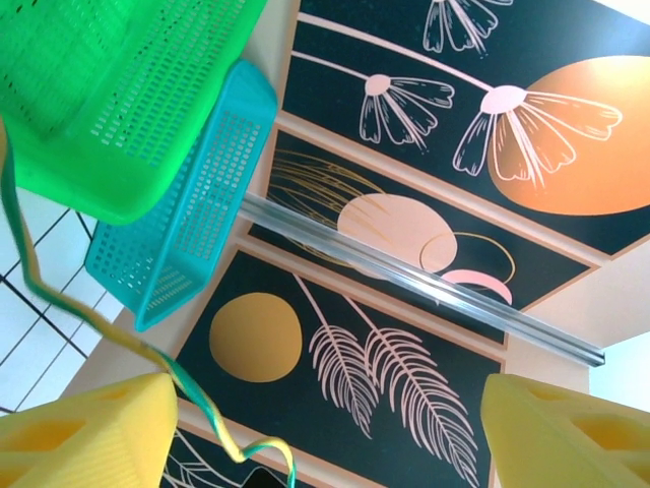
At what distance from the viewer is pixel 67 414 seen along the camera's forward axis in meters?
0.073

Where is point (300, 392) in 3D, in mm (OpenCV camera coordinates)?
(-42, 270, 739)

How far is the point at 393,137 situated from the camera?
2.103ft

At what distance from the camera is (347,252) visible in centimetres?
88.6

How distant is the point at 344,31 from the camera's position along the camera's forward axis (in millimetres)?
533

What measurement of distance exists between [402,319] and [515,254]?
0.259m

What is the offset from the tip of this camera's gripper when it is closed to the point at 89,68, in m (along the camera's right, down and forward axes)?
(-0.216, -0.198, 0.272)

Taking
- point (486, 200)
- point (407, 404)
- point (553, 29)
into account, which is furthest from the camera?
point (407, 404)

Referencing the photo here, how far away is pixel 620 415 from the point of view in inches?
2.77

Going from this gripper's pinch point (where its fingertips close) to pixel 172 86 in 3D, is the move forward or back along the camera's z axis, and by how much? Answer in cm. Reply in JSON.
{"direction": "forward", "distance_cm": 31.2}

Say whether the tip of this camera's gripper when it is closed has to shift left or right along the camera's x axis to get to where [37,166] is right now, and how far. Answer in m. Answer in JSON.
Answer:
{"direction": "left", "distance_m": 0.172}

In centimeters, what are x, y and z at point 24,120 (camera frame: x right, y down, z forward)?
(-24.4, -10.3, 32.6)

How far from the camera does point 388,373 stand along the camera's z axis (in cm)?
78.8

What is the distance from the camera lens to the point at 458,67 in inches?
20.44

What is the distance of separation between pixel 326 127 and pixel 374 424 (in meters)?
0.537

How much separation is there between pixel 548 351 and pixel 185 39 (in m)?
0.917

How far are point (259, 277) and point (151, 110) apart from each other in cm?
48.1

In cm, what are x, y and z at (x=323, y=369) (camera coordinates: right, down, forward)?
(0.1, 23.6, 76.9)

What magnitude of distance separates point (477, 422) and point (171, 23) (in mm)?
817

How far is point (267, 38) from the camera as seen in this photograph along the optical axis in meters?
0.578

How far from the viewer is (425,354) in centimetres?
82.4

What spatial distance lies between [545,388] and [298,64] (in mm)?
602

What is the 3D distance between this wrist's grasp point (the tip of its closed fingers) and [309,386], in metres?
0.692

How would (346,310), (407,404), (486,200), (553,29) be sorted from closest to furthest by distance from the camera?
(553,29) → (486,200) → (407,404) → (346,310)

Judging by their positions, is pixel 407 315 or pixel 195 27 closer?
pixel 195 27

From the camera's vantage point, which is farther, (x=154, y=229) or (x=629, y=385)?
(x=629, y=385)

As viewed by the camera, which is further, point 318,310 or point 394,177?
point 318,310
